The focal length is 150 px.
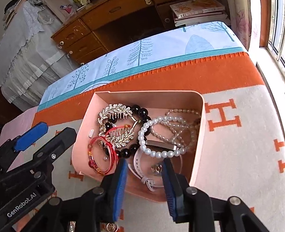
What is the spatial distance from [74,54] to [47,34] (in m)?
0.361

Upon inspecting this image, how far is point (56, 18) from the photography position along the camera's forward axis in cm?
100.2

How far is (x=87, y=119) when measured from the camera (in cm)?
22.9

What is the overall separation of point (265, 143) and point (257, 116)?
0.128ft

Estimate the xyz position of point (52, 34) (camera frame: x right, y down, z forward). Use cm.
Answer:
(-73.1, -68.0, 91.0)

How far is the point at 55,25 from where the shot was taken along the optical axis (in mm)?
1010

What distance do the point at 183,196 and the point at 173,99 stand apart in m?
0.137

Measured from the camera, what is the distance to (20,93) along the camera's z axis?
4.485ft

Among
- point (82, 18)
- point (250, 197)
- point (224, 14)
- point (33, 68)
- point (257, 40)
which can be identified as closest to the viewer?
point (250, 197)

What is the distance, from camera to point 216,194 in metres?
0.139

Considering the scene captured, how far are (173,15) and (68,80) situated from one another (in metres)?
0.587

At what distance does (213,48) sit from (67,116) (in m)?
0.364

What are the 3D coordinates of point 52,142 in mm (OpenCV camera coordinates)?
(-86, 24, 119)

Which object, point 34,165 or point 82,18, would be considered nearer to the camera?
point 34,165

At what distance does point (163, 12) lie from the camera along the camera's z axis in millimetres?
765

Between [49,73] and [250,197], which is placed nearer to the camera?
[250,197]

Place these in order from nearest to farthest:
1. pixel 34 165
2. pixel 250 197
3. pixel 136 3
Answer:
pixel 34 165
pixel 250 197
pixel 136 3

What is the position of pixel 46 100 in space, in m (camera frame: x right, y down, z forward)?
(-0.357, -0.063, 0.463)

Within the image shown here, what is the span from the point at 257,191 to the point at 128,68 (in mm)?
323

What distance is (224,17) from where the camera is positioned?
49.5cm

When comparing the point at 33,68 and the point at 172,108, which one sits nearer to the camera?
the point at 172,108

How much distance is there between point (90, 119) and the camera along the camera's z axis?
23.3 cm

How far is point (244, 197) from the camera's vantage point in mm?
121
